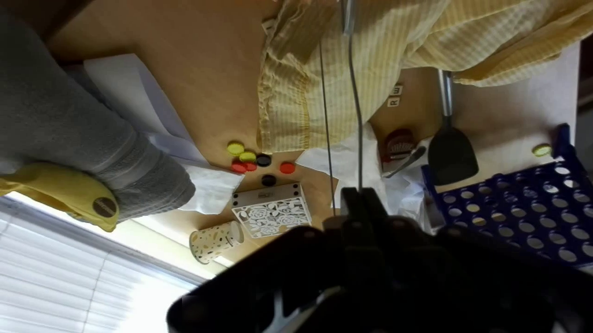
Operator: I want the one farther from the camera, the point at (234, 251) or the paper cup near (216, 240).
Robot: the point at (234, 251)
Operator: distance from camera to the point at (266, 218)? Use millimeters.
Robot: about 759 mm
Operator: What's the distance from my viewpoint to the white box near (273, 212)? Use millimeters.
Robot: about 744 mm
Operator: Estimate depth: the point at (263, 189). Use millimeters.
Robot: about 725 mm
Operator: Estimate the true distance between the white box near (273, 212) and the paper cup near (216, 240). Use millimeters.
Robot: about 159 mm
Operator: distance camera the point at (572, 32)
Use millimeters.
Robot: about 441 mm
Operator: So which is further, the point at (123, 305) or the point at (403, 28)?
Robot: the point at (123, 305)
